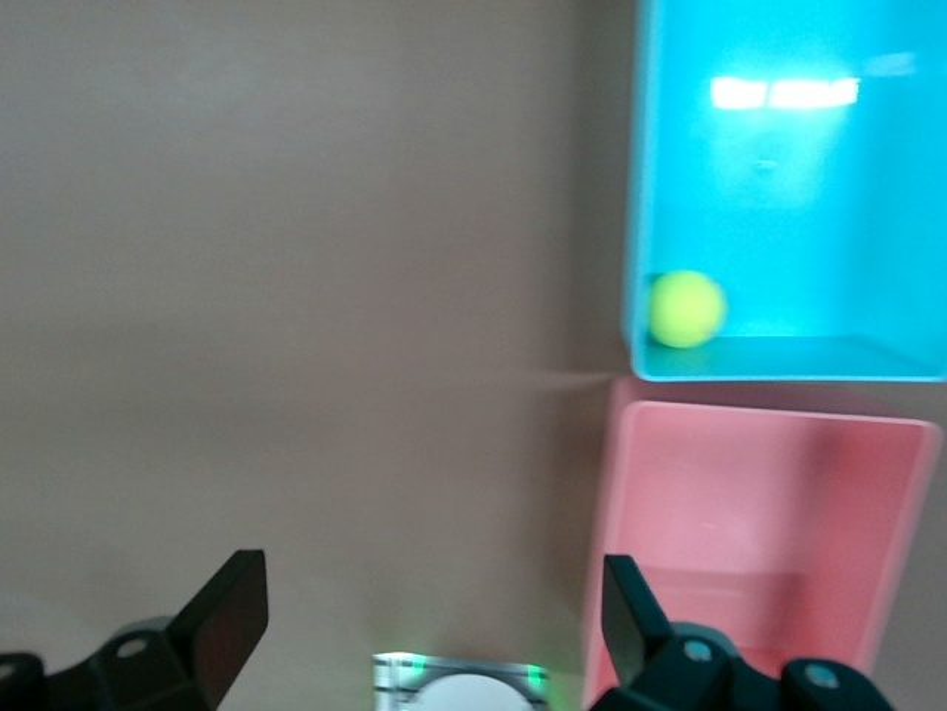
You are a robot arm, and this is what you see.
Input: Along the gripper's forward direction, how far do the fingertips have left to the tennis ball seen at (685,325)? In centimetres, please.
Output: 30.4 centimetres
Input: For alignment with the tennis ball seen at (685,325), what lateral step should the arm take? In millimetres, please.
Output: right: 182 millimetres
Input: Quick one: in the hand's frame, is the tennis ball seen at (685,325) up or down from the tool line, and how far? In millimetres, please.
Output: up: 51 millimetres
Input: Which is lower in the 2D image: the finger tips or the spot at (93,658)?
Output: the spot at (93,658)
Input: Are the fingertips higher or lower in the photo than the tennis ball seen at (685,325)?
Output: lower
